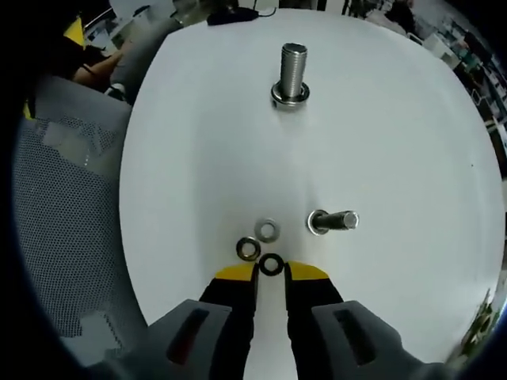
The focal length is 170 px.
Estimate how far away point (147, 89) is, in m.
0.17
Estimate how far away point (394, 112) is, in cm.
14.7
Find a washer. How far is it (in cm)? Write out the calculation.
Location: (245, 241)
Endpoints: (236, 248), (260, 248)
Span in the image = 260 - 236 = 24 px
Actual span ≈ 1.8 cm
Distance = focal length × actual span / span in the image = 170 × 1.8 / 24 = 12.8 cm
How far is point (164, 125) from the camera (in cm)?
15.2
